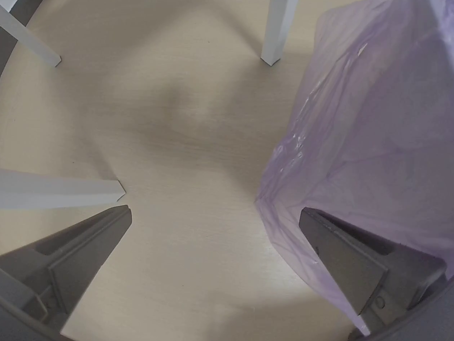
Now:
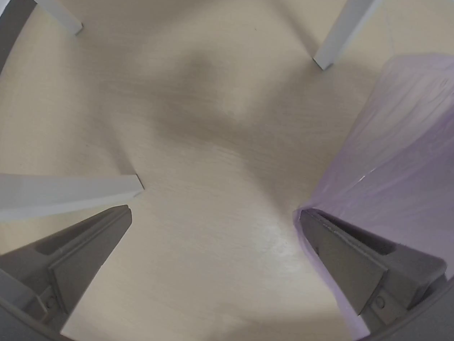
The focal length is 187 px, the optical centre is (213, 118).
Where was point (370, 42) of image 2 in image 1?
[314, 35]
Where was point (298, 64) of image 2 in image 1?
[248, 64]
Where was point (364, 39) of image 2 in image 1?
[308, 33]
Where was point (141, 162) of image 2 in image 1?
[121, 169]
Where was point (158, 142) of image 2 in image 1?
[134, 149]
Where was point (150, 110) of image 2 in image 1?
[125, 123]
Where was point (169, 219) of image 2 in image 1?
[151, 216]
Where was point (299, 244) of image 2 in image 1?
[273, 224]
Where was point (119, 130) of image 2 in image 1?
[101, 144]
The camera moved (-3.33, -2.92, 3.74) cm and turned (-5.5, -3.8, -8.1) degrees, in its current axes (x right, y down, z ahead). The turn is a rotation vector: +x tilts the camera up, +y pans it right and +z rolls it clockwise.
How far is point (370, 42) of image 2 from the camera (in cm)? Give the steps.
Same point in image 1: (314, 35)
Lens distortion: too large to triangulate
Depth by eye ≈ 24.9 cm
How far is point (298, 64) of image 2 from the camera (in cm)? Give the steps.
Same point in image 1: (248, 64)
Lens distortion: too large to triangulate
Depth by eye ≈ 25.7 cm
